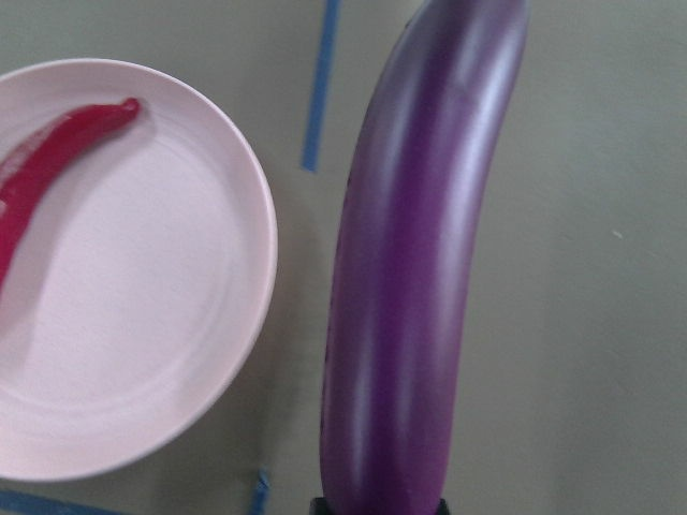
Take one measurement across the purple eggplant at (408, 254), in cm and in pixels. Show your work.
Real size ~ 2.9 cm
Endpoints: (337, 243), (471, 265)
Size in the image = sqrt((471 - 337)**2 + (265 - 243)**2) = 136 px
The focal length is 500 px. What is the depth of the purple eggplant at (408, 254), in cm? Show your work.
Distance from the camera = focal length * real size / size in the image = 500 * 2.9 / 136 = 10.7 cm
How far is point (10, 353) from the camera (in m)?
0.264
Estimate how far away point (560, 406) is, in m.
0.260
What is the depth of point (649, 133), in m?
0.297
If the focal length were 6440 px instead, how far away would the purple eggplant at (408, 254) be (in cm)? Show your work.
Distance from the camera = focal length * real size / size in the image = 6440 * 2.9 / 136 = 137.3 cm
